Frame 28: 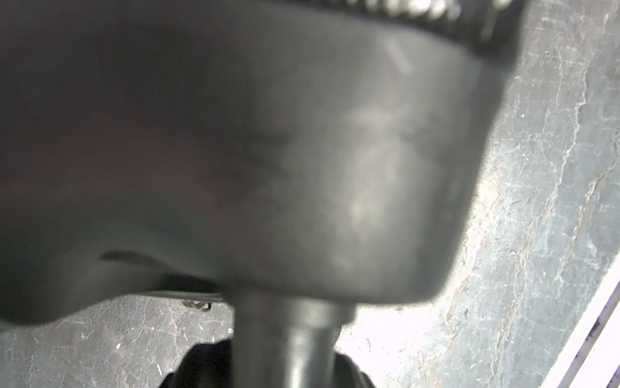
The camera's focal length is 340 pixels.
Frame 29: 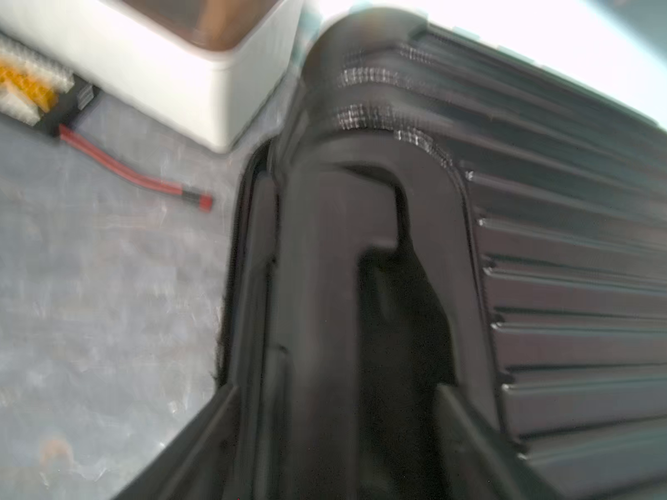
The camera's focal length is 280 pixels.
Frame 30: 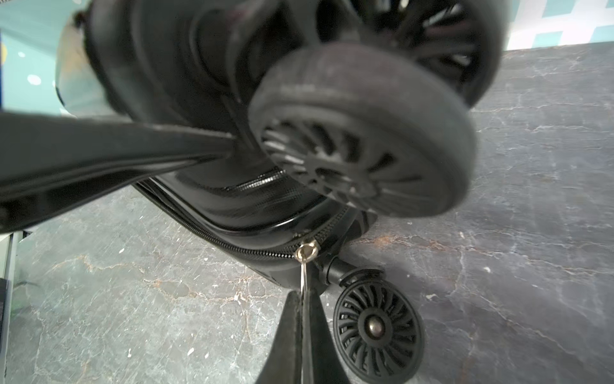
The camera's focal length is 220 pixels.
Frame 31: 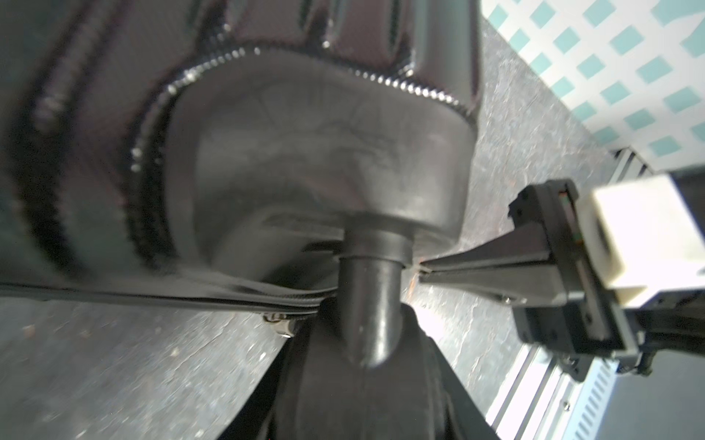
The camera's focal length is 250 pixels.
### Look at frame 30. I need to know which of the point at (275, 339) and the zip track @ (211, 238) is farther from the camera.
The zip track @ (211, 238)

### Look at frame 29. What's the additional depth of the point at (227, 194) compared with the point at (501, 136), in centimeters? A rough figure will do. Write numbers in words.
Sixteen centimetres

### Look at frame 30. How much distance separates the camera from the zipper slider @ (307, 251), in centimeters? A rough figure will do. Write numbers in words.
Fourteen centimetres

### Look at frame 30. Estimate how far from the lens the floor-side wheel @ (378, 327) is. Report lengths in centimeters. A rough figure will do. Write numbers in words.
Fifteen centimetres

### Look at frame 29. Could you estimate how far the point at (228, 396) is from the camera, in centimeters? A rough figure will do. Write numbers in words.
Nine centimetres

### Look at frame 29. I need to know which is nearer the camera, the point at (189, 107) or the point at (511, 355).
The point at (511, 355)

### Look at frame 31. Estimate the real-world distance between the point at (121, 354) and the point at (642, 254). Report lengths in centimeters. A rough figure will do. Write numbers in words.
Thirty-four centimetres

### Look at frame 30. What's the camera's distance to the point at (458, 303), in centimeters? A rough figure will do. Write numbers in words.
Sixteen centimetres

